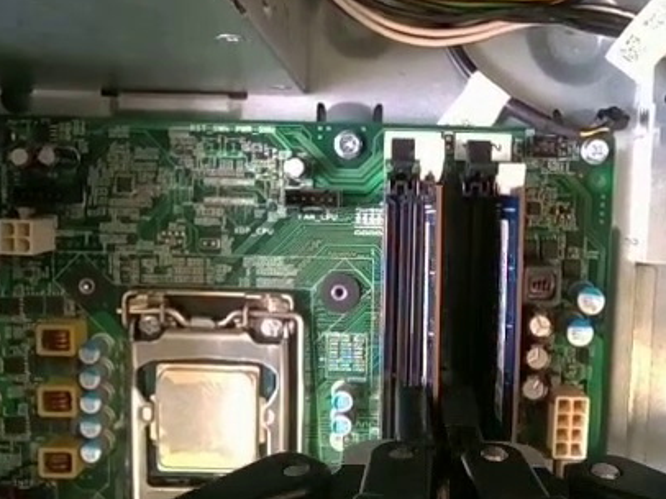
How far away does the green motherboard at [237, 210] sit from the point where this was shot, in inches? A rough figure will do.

It's about 8 inches away.

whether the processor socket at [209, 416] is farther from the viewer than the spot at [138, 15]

Yes.

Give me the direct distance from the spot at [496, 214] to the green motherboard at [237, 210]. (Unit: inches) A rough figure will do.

Approximately 3 inches.

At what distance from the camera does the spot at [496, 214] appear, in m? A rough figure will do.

I'd say 0.17 metres.

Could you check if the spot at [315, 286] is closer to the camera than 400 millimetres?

Yes.

